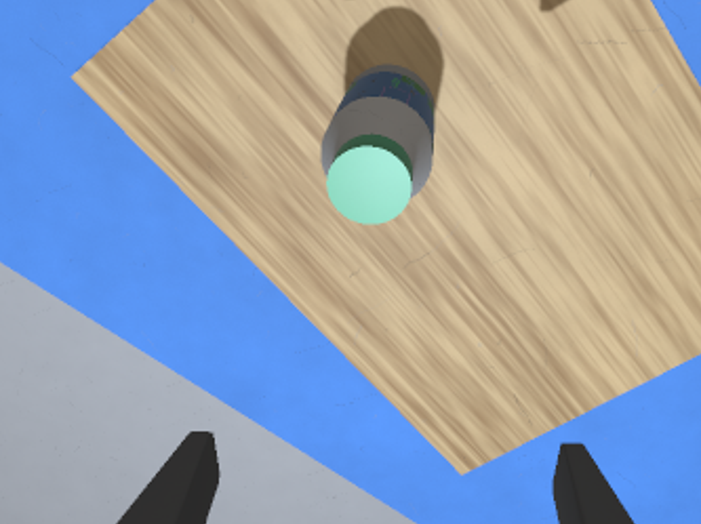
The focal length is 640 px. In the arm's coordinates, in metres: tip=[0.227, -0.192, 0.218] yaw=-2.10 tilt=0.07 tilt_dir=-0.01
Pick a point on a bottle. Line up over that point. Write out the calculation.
Bottle: at (379, 144)
Going straight down, the gripper lands at: (414, 195)
Gap right in the image ≈ -0.012 m
Gap up in the image ≈ 0.029 m
Image right, in the arm's axes = (cos(yaw), sin(yaw)) = (cos(-2.10), sin(-2.10)) = (-0.505, -0.863)
Image up, in the arm's axes = (-sin(yaw), cos(yaw)) = (0.863, -0.505)
Move = gap right * image right + gap up * image up = -0.012 * (-0.505, -0.863) + 0.029 * (0.863, -0.505) = (0.031, -0.004) m
Goal = tip + move = (0.227, -0.192) + (0.031, -0.004) = (0.258, -0.196) m
Distance to move = sqrt(0.031^2 + (-0.004)^2) = 0.031 m
Lined up before moving (within 0.02 m)? 0.031 >= 0.02, so no
